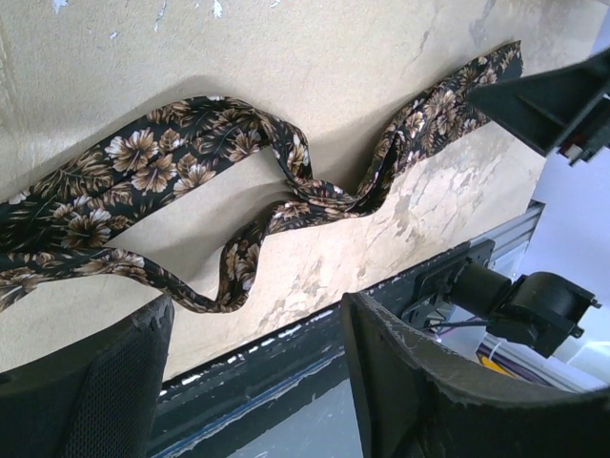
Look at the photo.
Prompt: Does the long brown flower-print fabric necktie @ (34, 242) lie closer than 20 cm to the tips of the claw? (Y/N)
Response: Y

